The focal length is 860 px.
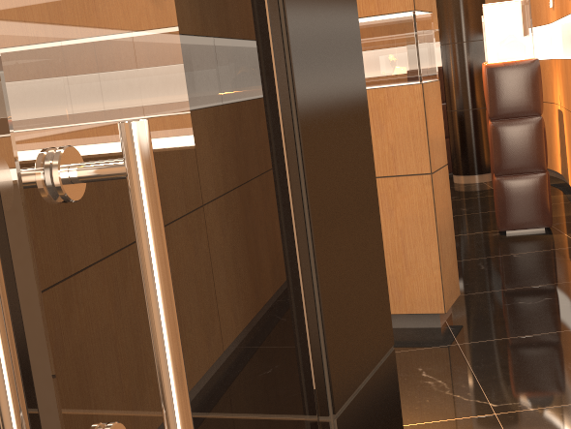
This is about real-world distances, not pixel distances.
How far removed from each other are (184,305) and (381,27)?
4066 millimetres

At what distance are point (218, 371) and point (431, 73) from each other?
415 cm

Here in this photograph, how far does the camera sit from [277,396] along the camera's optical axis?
1.32m

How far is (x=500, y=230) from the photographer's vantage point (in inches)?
292

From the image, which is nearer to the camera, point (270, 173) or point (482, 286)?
point (270, 173)

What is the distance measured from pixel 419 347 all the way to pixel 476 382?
0.66 metres

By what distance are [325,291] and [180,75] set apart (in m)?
0.66

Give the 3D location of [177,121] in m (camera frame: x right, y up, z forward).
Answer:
(-0.12, 0.11, 1.00)

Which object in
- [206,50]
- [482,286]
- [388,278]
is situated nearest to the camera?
[206,50]

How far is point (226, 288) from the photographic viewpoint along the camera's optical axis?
1123 mm

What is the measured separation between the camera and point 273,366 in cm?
131

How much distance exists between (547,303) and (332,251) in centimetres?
398

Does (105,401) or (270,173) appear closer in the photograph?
(105,401)

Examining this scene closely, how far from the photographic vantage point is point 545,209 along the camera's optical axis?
7.28 meters

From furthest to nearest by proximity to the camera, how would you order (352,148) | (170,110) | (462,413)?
1. (462,413)
2. (352,148)
3. (170,110)

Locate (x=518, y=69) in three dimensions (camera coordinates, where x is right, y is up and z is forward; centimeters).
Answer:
(197, 123, 712)

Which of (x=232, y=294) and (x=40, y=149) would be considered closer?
(x=40, y=149)

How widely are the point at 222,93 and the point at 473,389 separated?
10.5 feet

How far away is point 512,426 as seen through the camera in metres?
3.59

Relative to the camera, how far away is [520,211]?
7.32 m

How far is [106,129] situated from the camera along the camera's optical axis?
2.68ft

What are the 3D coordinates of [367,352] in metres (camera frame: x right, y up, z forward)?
(0.17, -0.28, 1.76)

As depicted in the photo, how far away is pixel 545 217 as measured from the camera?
7289mm
